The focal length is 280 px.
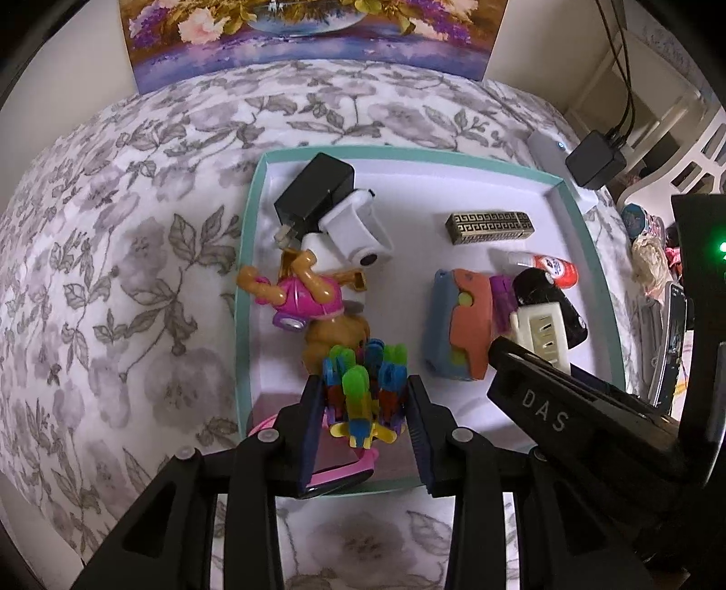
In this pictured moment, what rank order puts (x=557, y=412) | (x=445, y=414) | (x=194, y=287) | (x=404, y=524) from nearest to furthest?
(x=557, y=412) → (x=445, y=414) → (x=404, y=524) → (x=194, y=287)

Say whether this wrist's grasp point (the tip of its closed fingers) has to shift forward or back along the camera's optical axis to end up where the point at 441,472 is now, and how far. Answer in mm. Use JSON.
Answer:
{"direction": "back", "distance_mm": 70}

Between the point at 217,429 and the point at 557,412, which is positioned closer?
the point at 557,412

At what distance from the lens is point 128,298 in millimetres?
168

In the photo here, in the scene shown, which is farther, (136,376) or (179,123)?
(179,123)

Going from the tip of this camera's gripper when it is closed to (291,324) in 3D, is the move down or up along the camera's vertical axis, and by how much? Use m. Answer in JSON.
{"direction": "up", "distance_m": 0.028}

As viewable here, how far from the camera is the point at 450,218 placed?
0.196 metres

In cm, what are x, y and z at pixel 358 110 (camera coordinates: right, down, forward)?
(-0.3, -21.8, 24.4)

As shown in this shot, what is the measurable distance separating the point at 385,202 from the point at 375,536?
24.4 centimetres

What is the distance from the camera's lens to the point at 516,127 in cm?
27.0

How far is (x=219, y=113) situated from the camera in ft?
0.727

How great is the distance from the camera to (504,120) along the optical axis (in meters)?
0.272

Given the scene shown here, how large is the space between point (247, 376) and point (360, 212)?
0.112 m

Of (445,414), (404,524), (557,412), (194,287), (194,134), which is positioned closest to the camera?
(557,412)

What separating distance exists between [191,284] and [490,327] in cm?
21.0

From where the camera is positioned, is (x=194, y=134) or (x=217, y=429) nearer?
(x=217, y=429)

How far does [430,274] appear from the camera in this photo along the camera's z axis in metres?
0.193

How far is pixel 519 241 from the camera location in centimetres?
21.2

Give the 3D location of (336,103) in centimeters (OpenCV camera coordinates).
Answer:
(-2.9, -23.0, 24.4)

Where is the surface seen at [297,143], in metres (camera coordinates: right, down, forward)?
(-0.059, -0.156, 0.220)

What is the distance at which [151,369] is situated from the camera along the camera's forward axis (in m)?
0.157

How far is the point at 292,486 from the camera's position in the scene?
0.061 metres

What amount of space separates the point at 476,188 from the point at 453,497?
0.255 metres

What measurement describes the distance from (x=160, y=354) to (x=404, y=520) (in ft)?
0.671

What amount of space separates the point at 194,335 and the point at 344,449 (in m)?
0.126

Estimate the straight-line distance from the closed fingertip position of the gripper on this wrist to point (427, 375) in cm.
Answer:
6.1

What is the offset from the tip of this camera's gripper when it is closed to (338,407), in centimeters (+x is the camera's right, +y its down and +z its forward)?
(-0.9, 0.3, -2.6)
